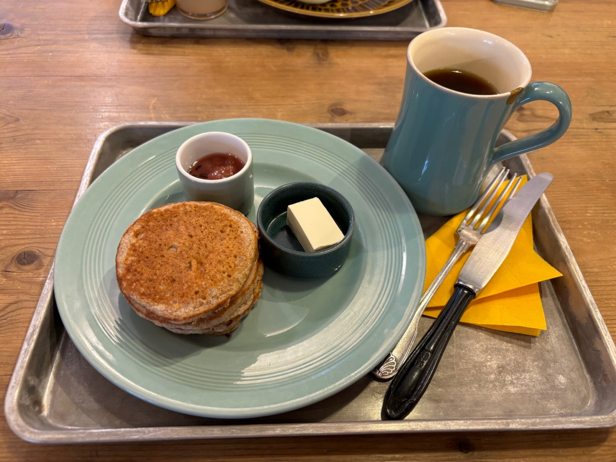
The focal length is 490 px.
The depth of the pancake at <191, 266> is 30.0 cm.
To fit around the light blue plate at <285, 313>, the fingers should spread 24.4 cm.
The distance from the camera to the blue ceramic mug at <460, 119> is 31.4 cm.
The yellow paper napkin at <502, 287> sits 33.9 cm from the camera.
